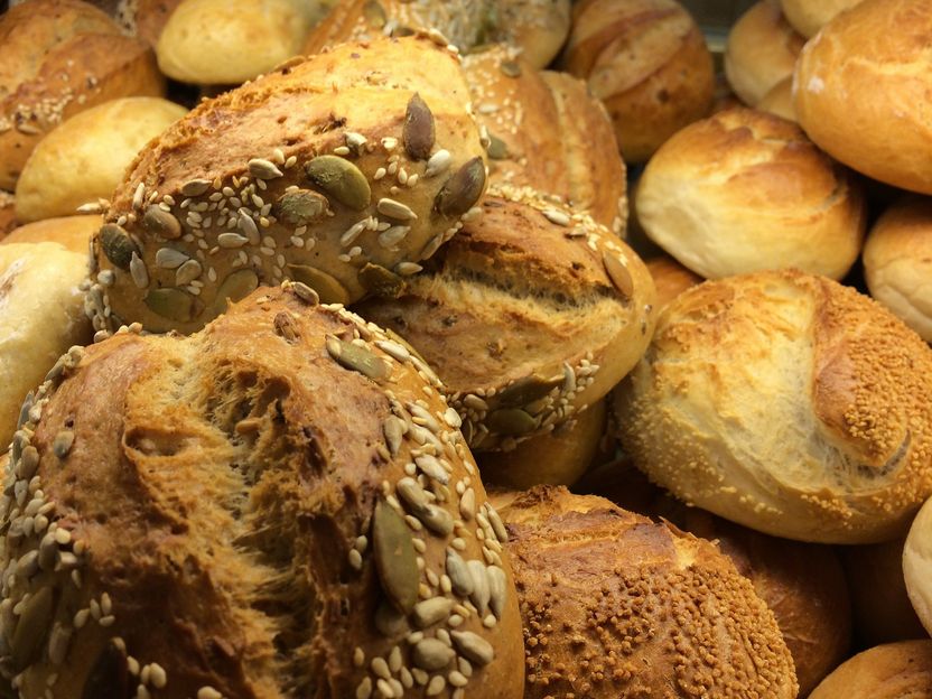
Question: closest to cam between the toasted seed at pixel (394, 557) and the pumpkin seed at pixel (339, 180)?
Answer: The toasted seed.

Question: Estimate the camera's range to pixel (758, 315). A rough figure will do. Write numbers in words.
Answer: Three hundred twenty-seven millimetres.

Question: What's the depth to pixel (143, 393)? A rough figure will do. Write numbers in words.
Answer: Two hundred forty-three millimetres.

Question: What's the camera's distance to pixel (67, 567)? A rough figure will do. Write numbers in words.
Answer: Two hundred thirty-one millimetres.

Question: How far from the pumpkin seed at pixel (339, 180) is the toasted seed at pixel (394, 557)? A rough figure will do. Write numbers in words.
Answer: Seventy-six millimetres.

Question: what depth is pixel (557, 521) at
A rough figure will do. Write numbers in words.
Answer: Two hundred eighty-eight millimetres.

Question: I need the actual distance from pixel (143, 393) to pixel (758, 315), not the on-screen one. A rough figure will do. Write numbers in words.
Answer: One hundred fifty-one millimetres.

